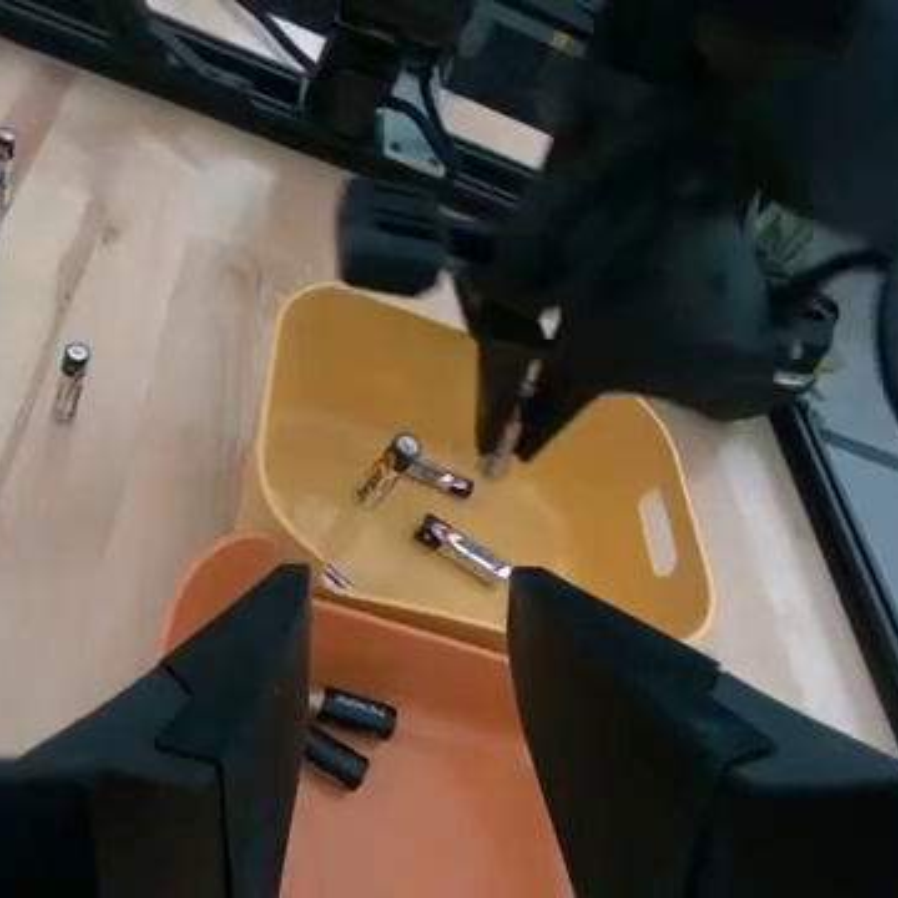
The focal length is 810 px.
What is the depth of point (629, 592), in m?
0.371
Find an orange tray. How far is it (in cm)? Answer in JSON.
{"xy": [442, 834], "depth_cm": 30.7}
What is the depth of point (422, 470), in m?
0.412
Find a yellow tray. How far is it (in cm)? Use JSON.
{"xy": [587, 515], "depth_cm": 41.6}
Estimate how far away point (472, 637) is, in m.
0.312
